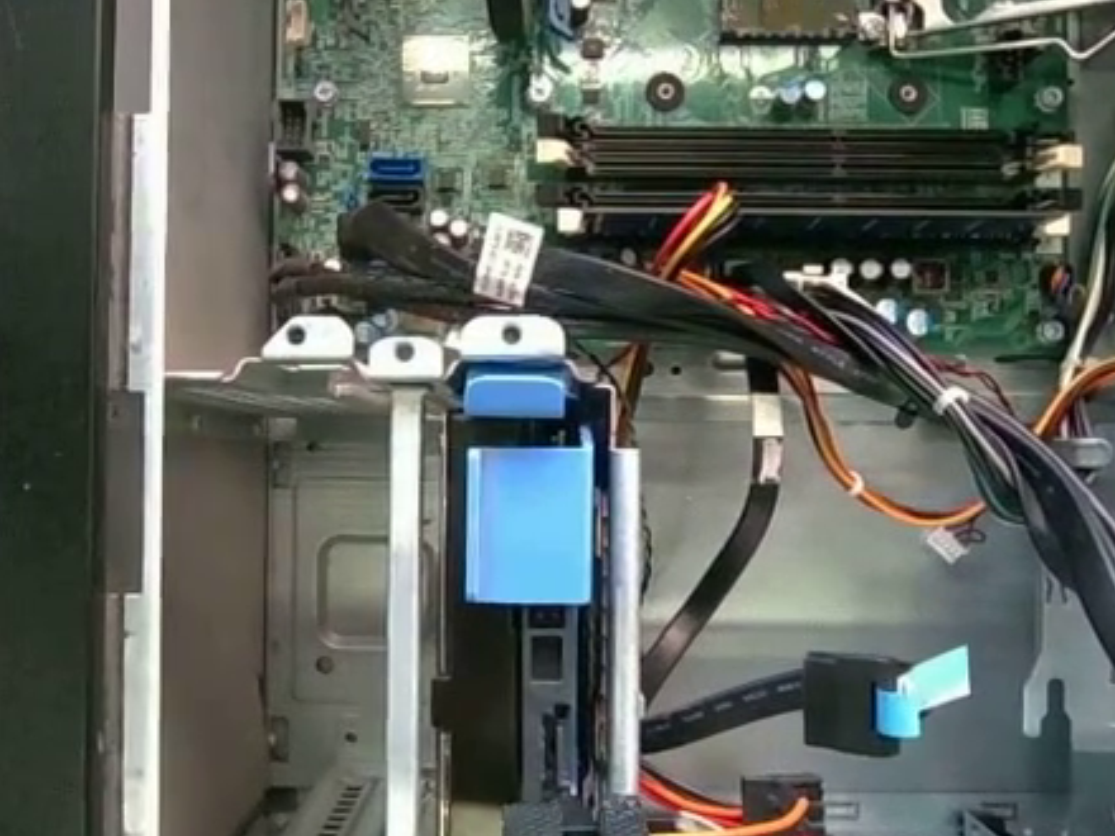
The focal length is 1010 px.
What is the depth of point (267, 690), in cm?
31.7
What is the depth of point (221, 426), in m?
0.27
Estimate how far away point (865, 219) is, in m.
0.28
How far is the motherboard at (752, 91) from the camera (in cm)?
31.0
